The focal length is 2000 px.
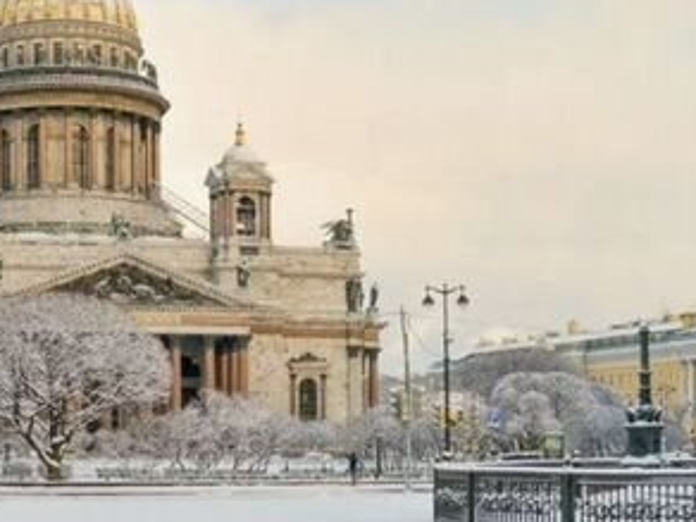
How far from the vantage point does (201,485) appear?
215 feet

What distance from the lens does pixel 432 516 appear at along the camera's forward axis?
36424 mm

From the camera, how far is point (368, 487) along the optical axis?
6247 cm

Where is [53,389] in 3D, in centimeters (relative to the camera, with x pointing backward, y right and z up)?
(-7571, -1109, -484)

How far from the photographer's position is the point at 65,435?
7538 centimetres

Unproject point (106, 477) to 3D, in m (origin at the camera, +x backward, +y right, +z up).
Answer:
(-73.14, -8.80, -7.88)

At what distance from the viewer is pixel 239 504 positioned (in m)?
47.7

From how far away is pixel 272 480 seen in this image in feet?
232

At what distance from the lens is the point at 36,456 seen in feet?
260

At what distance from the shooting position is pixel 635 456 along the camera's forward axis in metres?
38.5

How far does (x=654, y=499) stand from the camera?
25981 mm
